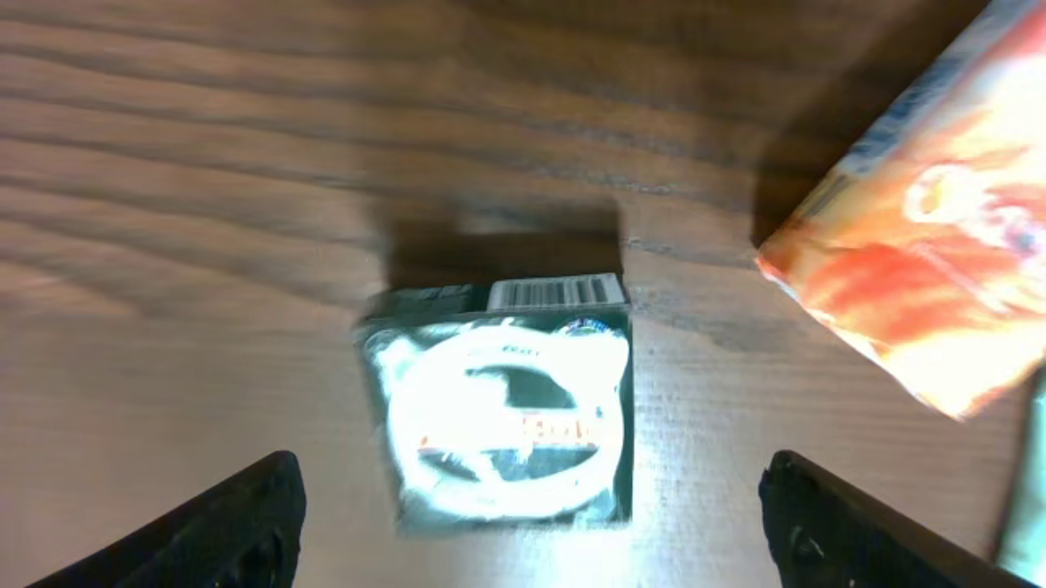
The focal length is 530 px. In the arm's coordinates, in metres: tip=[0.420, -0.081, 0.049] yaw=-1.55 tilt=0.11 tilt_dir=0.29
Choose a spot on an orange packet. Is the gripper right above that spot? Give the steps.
Orange packet: pixel (906, 253)
Where the gripper would land: (525, 405)
Error right in the image ≈ 0.074 m
Error up in the image ≈ 0.037 m
Image right, in the arm's axes = (cos(yaw), sin(yaw)) = (cos(-1.55), sin(-1.55)) = (0.021, -1.000)
Image up, in the arm's axes = (-sin(yaw), cos(yaw)) = (1.000, 0.021)
Move = error right * image right + error up * image up = 0.074 * (0.021, -1.000) + 0.037 * (1.000, 0.021) = (0.039, -0.073) m
Goal = tip + move = (0.420, -0.081) + (0.039, -0.073) = (0.459, -0.154) m
Distance to move = sqrt(0.039^2 + (-0.073)^2) = 0.083 m
Lined up (within 0.02 m)? 0.083 >= 0.02, so no
